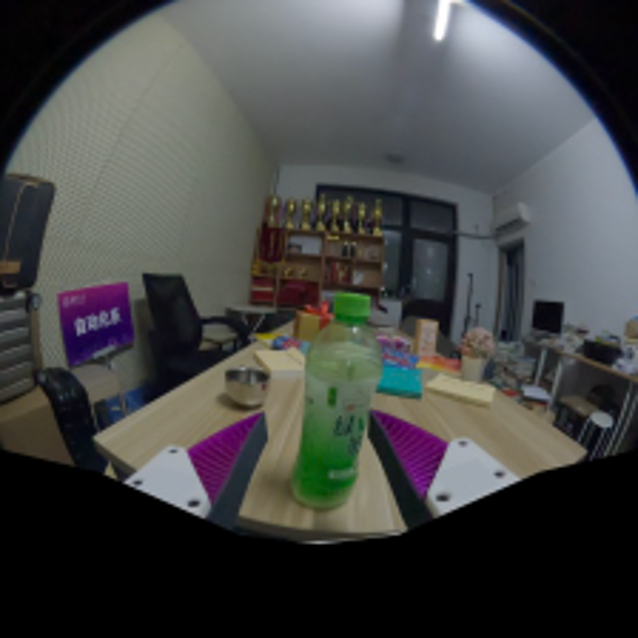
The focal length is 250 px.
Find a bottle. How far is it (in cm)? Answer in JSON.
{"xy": [343, 363], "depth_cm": 17.7}
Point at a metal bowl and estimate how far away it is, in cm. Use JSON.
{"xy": [246, 385], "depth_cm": 37.9}
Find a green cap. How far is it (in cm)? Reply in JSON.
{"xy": [348, 306], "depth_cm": 19.1}
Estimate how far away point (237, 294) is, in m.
2.942
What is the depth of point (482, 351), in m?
0.576
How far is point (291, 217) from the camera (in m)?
3.272
